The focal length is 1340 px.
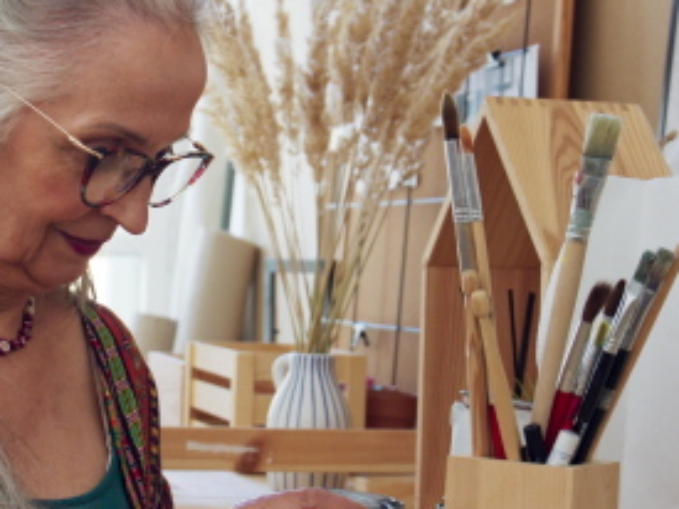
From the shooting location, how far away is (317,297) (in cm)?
190

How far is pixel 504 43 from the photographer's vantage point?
190 centimetres

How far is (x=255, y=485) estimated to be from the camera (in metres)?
2.10

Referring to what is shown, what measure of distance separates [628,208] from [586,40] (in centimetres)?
75

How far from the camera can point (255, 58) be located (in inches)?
75.0

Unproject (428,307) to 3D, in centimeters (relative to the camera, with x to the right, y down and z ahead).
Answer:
(9, 5, 130)

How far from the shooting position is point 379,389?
204cm

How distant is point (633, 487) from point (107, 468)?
52 centimetres

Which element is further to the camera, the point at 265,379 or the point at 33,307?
the point at 265,379

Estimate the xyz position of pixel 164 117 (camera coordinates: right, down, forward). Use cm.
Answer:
(-15, -12, 112)

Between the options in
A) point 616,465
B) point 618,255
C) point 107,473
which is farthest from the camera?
point 107,473

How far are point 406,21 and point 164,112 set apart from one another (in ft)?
2.41

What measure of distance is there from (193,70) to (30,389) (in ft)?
1.13

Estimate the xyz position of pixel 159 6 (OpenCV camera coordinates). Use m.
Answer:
(-0.15, -0.21, 1.14)

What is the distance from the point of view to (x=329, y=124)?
1875 mm

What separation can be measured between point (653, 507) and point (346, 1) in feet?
3.43

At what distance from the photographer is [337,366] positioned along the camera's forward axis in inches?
77.6

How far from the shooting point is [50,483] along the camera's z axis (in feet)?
3.96

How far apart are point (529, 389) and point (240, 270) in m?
1.80

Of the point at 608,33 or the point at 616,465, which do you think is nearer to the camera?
the point at 616,465

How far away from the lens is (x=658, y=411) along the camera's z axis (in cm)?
94

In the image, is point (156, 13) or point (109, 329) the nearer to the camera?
point (156, 13)

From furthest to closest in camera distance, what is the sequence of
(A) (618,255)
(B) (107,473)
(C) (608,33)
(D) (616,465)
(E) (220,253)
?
1. (E) (220,253)
2. (C) (608,33)
3. (B) (107,473)
4. (A) (618,255)
5. (D) (616,465)
